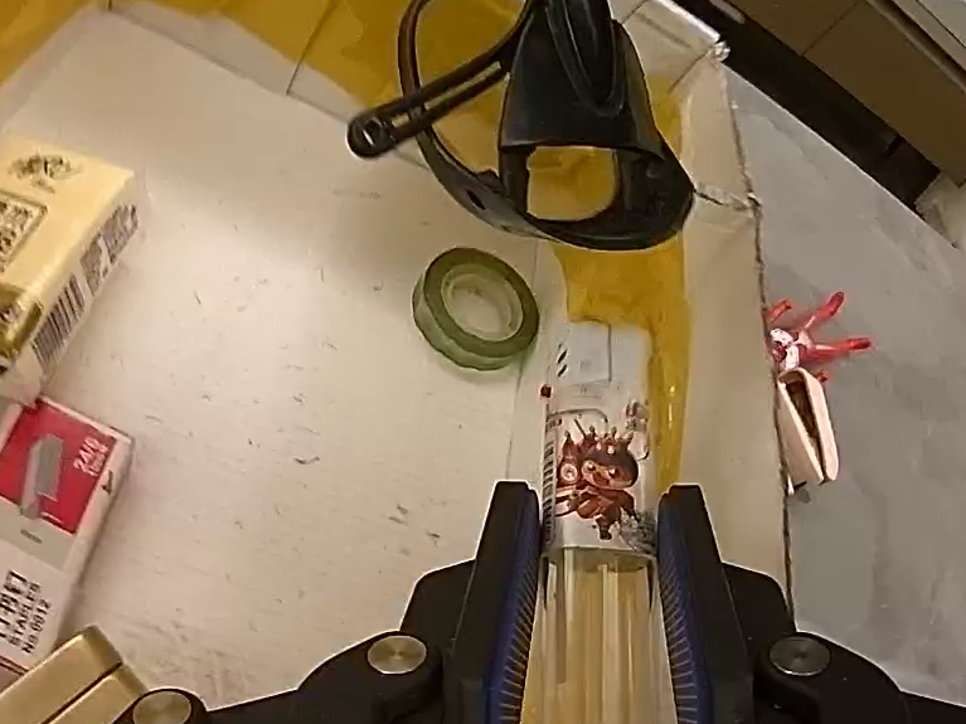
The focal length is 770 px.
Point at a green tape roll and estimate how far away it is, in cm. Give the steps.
Location: (474, 310)
Opposite edges: (424, 270), (528, 350)
Apparent size = sqrt((528 - 424)**2 + (350 - 270)**2) = 131 px
Real size ~ 4.9 cm
Distance from the camera = focal length * real size / apparent size = 770 * 4.9 / 131 = 28.8 cm
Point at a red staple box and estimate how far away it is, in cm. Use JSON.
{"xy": [24, 555], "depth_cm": 14.3}
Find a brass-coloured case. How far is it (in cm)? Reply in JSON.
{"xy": [51, 712], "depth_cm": 10.8}
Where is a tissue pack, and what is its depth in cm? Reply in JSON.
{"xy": [10, 258], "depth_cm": 15.9}
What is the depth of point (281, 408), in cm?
22.7
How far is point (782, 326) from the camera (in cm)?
41.5
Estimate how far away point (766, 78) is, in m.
1.70
